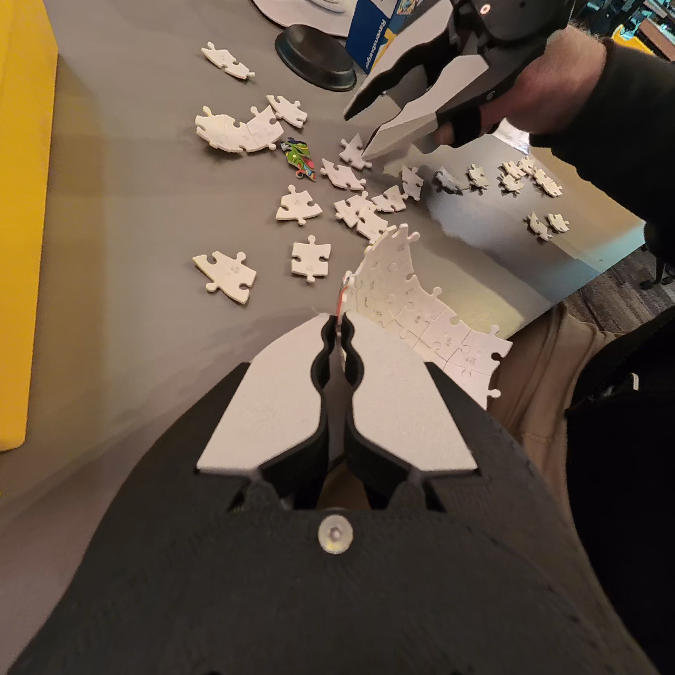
Operator: What's the camera-distance offset of the point at (x=11, y=12) beyond the point at (x=229, y=441)? In m, please. Number only.
Robot: 0.063
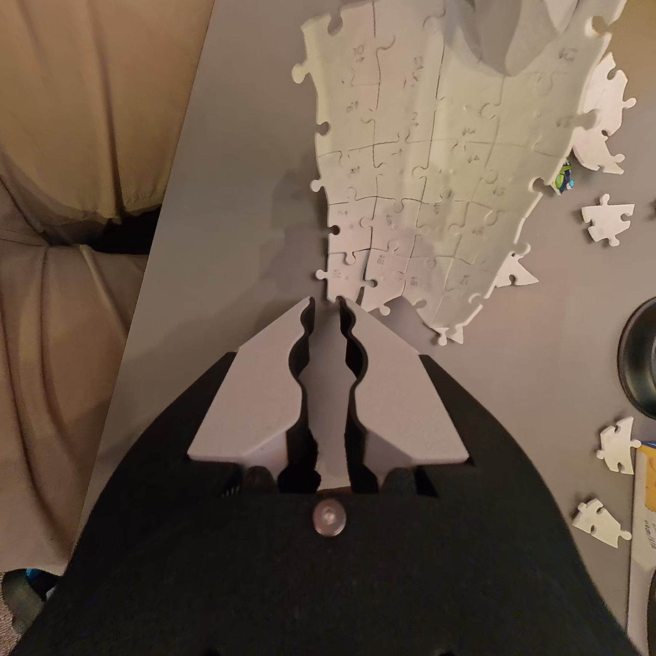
Operator: What's the camera-distance offset of the point at (x=598, y=169) beyond the point at (x=572, y=116)? In m, please. Number only.
Robot: 0.082
